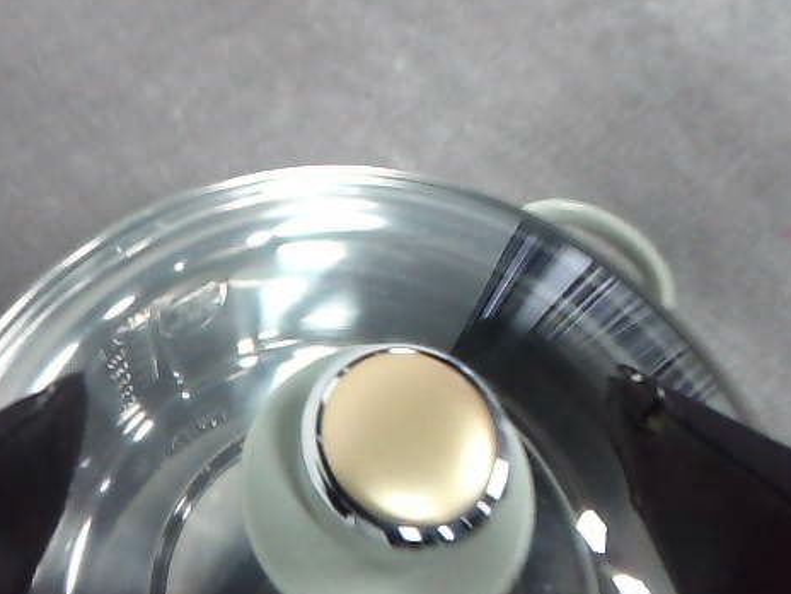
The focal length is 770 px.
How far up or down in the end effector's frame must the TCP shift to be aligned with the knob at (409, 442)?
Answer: 1.2 inches down.
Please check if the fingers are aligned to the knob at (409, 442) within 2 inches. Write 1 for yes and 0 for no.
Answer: 1
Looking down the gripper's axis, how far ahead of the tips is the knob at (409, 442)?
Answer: Roughly 1.2 inches.
